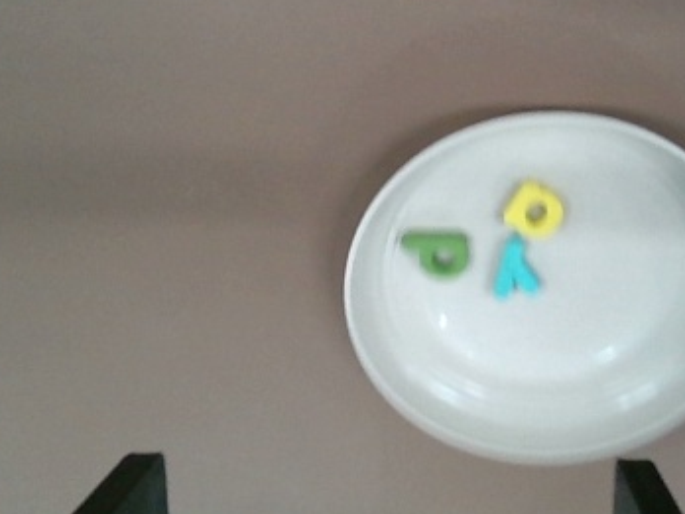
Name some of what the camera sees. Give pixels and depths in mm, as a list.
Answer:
- beige plate (640, 316): 379 mm

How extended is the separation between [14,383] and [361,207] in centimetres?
24.2

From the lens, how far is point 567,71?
32.7 centimetres

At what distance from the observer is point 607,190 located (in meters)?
0.35

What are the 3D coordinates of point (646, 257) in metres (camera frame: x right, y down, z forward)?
(0.150, 0.001, 0.361)

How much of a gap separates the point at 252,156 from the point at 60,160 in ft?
0.32

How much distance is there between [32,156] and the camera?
0.40 metres

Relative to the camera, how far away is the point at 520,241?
0.37 meters

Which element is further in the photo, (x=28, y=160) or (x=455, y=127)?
(x=28, y=160)

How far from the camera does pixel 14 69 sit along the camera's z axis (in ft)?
1.23

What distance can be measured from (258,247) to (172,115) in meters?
0.08

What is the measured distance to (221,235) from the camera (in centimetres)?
40.3

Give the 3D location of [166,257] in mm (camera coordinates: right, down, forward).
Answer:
(-91, -1, 415)

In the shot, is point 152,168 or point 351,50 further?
point 152,168

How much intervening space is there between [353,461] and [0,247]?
229mm

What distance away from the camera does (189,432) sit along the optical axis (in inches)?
18.76

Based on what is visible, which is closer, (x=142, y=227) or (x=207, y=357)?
(x=142, y=227)

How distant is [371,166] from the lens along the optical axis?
36.8 centimetres
